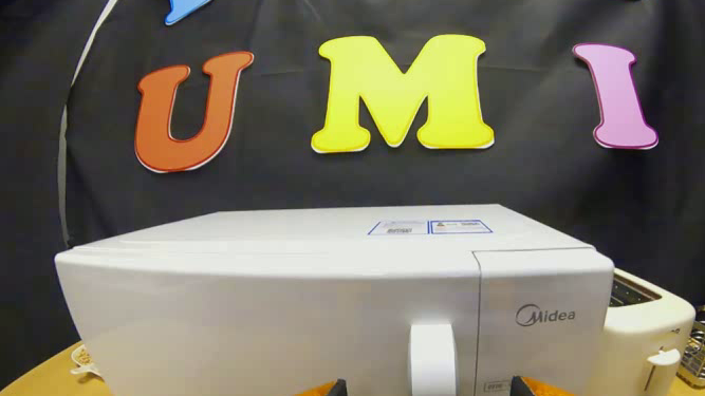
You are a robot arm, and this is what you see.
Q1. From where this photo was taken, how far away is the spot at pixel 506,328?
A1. Looks like 130 mm.

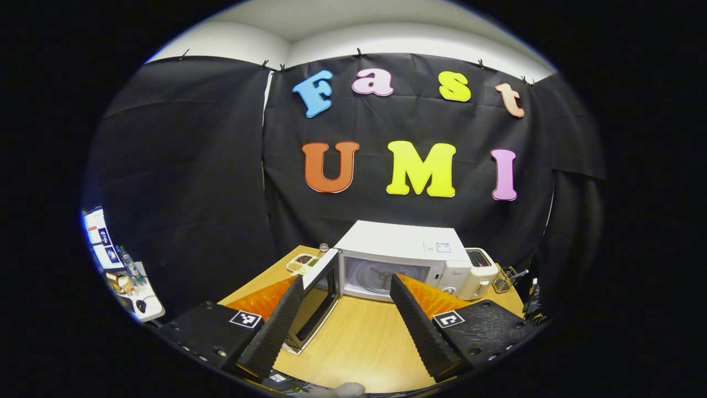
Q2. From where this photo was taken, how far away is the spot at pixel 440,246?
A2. Looks like 458 mm.

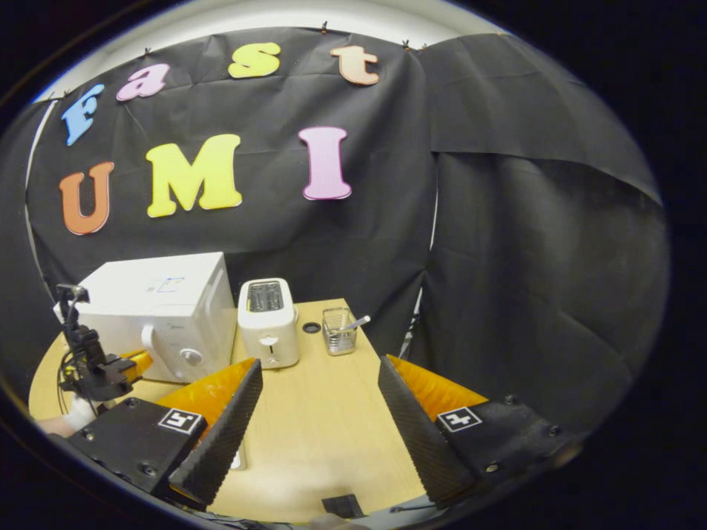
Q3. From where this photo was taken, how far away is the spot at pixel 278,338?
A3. Looks like 468 mm.

